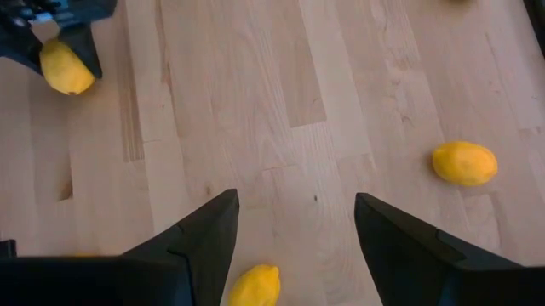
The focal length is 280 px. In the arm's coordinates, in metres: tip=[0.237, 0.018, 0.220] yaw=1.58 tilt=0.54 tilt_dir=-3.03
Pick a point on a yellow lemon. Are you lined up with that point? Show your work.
Yellow lemon: at (464, 161)
Where the gripper would land: (293, 203)
Gap right in the image ≈ 0.184 m
Gap up in the image ≈ 0.046 m
Image right, in the arm's axes = (cos(yaw), sin(yaw)) = (cos(1.58), sin(1.58)) = (-0.009, 1.000)
Image up, in the arm's axes = (-sin(yaw), cos(yaw)) = (-1.000, -0.009)
Move = gap right · image right + gap up · image up = 0.184 · (-0.009, 1.000) + 0.046 · (-1.000, -0.009) = (-0.048, 0.184) m
Goal = tip + move = (0.237, 0.018) + (-0.048, 0.184) = (0.189, 0.202) m
Distance to move = √((-0.048)² + 0.184²) = 0.190 m
Lined up (within 0.02 m)? 0.190 ≥ 0.02, so no
